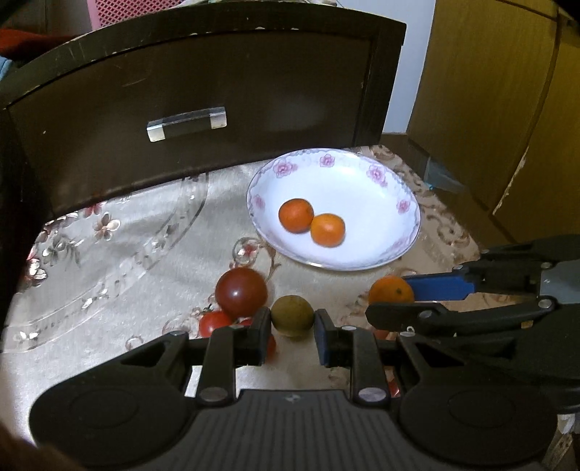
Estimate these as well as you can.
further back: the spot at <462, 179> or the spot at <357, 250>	the spot at <462, 179>
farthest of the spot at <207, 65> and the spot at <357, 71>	the spot at <357, 71>
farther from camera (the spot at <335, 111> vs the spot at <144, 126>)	the spot at <335, 111>
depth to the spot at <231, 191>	315 mm
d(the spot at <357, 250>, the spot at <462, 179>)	656 mm
